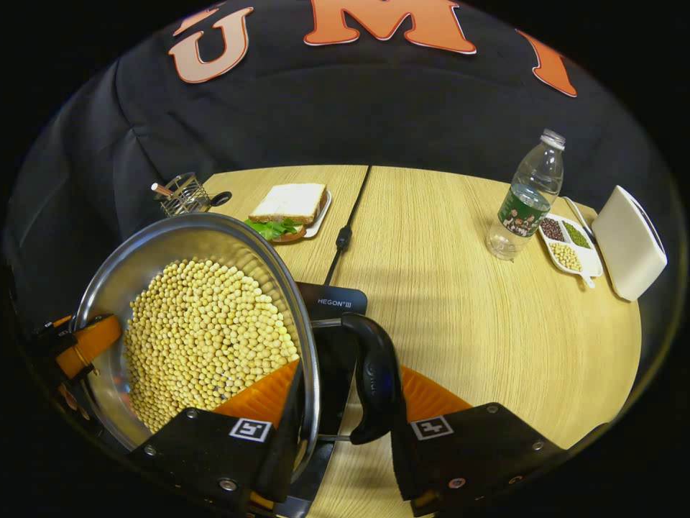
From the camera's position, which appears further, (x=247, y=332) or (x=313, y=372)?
(x=247, y=332)

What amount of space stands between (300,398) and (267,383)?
2.2 centimetres

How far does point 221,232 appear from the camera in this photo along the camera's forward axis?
16.7 centimetres

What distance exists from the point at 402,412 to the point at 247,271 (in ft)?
0.571

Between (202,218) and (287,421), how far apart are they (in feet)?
0.593

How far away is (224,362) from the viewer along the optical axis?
155 millimetres

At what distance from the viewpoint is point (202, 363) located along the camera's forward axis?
0.155 m

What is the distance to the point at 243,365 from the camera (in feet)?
0.508

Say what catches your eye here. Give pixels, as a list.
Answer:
- cooktop (336, 303)

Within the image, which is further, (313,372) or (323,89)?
(323,89)

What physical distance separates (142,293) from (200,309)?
9.1cm

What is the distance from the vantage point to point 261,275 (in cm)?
18.4

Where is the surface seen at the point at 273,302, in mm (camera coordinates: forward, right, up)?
(184, -60, -41)

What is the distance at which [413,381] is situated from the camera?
0.105 m

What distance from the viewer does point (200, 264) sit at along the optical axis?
202 mm

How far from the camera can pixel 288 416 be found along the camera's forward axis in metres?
0.074

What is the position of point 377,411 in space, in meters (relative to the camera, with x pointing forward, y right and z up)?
(0.091, 0.017, -0.085)

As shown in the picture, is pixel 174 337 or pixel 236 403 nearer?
pixel 236 403
